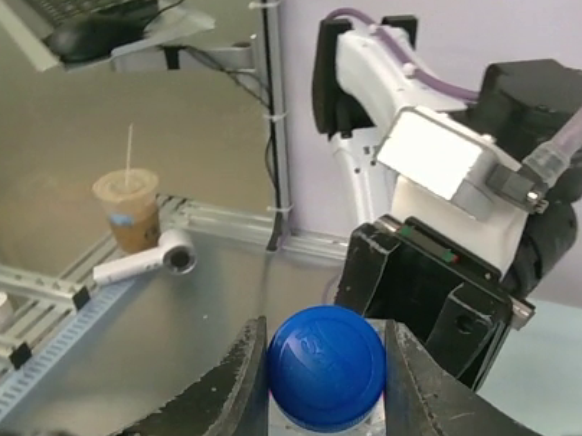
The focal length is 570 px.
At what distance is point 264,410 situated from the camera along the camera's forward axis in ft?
0.361

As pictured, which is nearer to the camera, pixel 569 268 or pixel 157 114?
pixel 569 268

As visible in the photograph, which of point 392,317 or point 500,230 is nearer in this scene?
point 500,230

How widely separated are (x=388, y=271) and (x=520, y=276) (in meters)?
0.080

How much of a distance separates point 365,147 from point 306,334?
47.1 centimetres

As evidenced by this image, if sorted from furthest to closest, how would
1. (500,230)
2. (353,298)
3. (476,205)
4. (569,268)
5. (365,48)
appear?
(569,268) → (365,48) → (353,298) → (500,230) → (476,205)

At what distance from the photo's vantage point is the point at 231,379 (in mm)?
100

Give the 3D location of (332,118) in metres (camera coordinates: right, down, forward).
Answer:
(0.042, -0.100, 0.580)

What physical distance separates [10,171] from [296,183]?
3.013 feet

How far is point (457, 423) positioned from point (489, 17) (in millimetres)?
717

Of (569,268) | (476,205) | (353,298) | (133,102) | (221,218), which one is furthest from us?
(133,102)

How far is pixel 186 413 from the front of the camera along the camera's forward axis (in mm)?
85

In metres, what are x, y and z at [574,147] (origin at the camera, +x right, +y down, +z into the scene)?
(0.103, -0.026, 0.200)

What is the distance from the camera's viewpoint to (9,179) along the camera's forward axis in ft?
5.001

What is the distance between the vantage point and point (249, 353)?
0.374ft

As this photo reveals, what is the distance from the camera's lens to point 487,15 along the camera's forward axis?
0.698 meters

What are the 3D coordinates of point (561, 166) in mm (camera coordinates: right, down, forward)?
(98, -19, 199)

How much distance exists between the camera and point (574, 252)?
2.657 feet

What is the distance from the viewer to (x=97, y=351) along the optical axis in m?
0.769

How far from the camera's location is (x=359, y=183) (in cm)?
58.0

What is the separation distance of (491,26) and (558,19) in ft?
0.254

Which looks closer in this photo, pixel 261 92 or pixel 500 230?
pixel 500 230

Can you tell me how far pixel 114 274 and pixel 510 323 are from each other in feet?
2.391
